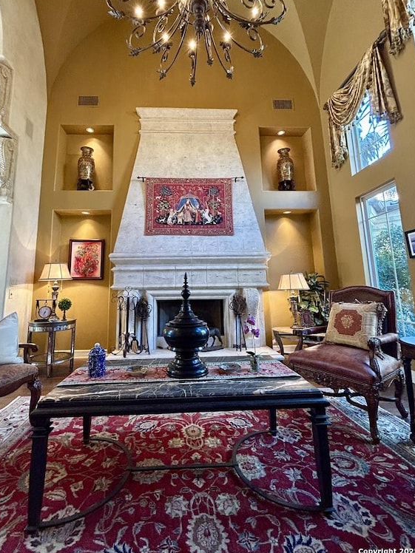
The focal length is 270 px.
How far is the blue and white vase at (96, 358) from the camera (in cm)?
167.0
